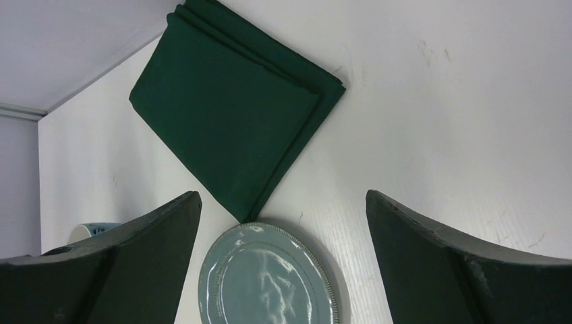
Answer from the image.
A string stretched from pixel (427, 18) to pixel (503, 157) would measure 173 mm.
The photo places pixel (254, 185) at a depth of 389 mm.
The estimated depth of pixel (142, 174) from the camera is 555 mm.
Judging by eye, pixel (427, 18) is 328 mm from the camera.
The distance between the lens and pixel (303, 98) is 367 mm.
The camera is separated from pixel (438, 297) by 80 mm.
